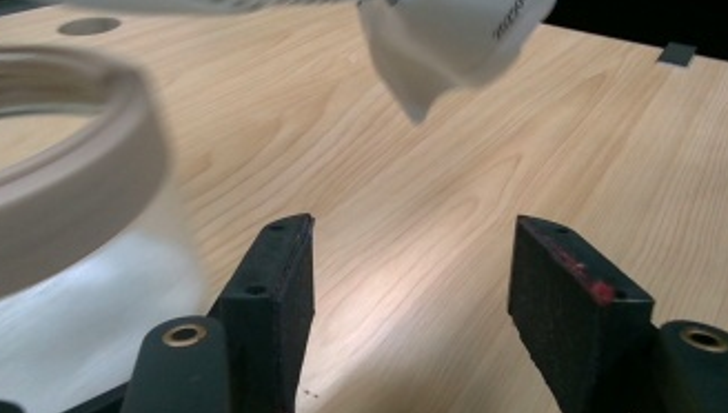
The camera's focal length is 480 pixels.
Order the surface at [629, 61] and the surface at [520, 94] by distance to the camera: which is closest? Closer: the surface at [520, 94]
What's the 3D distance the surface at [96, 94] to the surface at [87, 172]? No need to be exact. Roughly 4 cm in a straight line.
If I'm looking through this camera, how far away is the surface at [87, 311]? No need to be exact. Somewhere near 17 cm.
